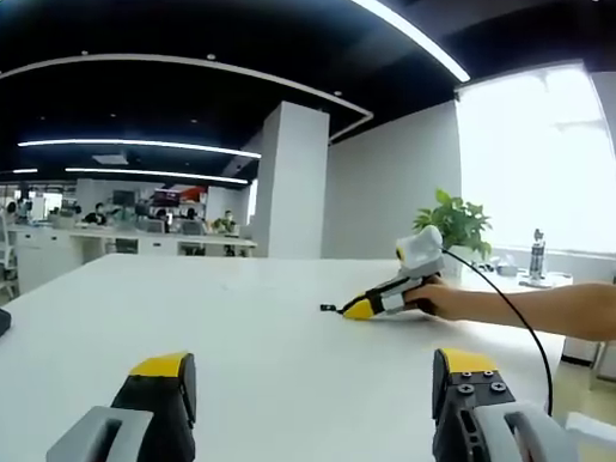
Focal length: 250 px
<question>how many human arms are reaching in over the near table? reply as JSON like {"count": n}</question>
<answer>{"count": 1}</answer>
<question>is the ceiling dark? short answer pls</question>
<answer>Yes, it's black.</answer>
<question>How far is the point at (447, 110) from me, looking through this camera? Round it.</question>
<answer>229 cm</answer>
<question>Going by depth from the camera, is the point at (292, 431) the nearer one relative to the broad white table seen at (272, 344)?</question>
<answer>yes</answer>
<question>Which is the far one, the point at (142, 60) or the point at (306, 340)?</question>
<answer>the point at (142, 60)</answer>
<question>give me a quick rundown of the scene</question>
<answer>It's an open office with a dark ceiling and strip lights, seen from just above a mostly bare white surface. A hand comes in from the right holding a yellow, black and white device with a cable, and the camera's own gripper fingers show at the bottom. Desks and people are in the background on the left, with a bright window on the right.</answer>
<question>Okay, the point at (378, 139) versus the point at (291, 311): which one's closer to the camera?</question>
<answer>the point at (291, 311)</answer>
